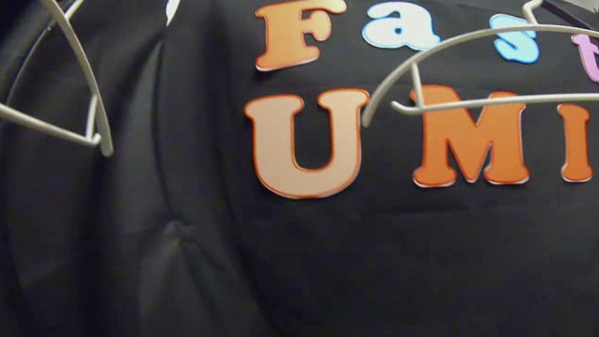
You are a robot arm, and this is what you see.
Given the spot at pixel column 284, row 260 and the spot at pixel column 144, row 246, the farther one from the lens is the spot at pixel column 284, row 260.
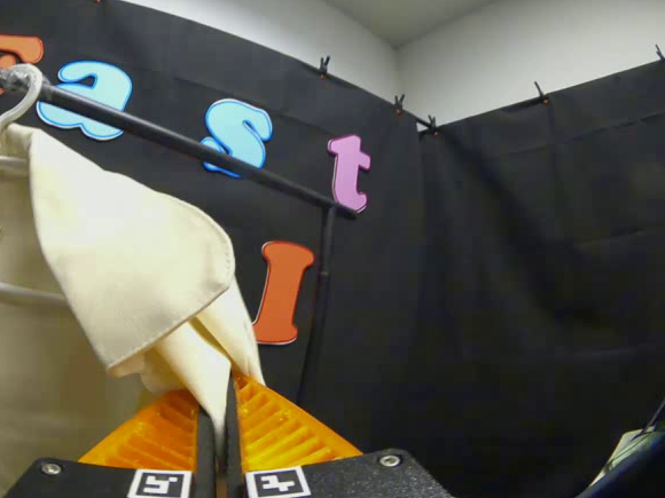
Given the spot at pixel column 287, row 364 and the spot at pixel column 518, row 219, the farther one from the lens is the spot at pixel column 518, row 219.
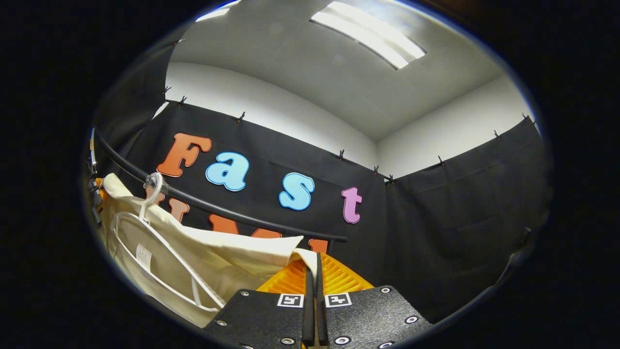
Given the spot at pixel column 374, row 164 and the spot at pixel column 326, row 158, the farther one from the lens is the spot at pixel column 374, row 164.
